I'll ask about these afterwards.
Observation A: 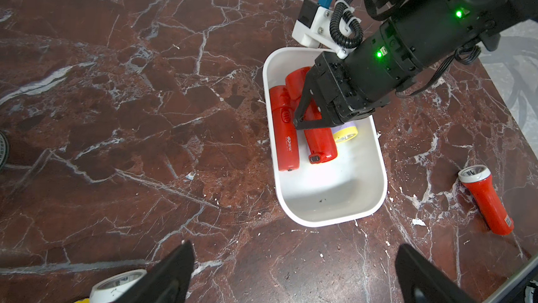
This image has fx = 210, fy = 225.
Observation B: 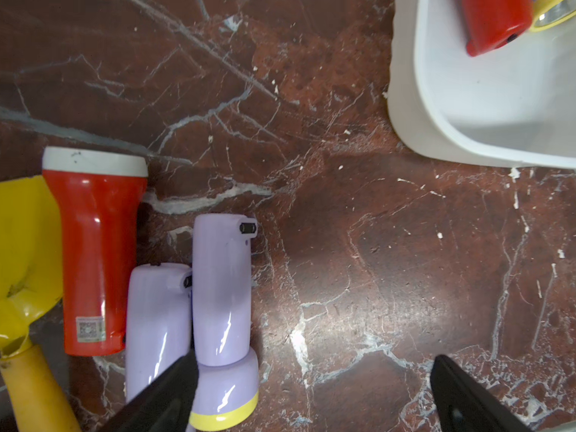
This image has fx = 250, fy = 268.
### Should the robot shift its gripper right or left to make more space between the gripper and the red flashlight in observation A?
Left

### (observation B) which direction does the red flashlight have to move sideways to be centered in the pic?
Right

